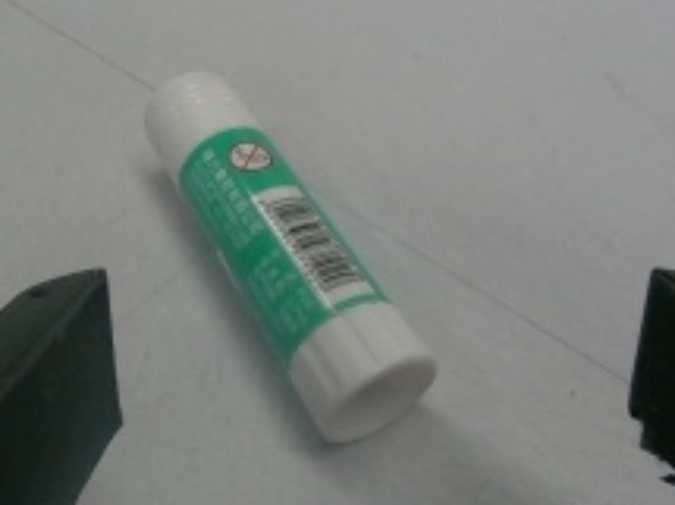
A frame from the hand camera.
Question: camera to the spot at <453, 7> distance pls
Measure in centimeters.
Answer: Approximately 22.8 centimeters.

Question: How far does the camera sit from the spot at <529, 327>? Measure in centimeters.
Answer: Approximately 15.3 centimeters.

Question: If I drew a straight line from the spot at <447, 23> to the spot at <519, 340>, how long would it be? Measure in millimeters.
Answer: Approximately 118 millimeters.

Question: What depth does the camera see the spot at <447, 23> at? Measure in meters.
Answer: Approximately 0.224 meters.

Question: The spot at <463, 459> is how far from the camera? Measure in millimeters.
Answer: Approximately 135 millimeters.

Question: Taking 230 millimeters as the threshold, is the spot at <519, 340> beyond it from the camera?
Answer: No.

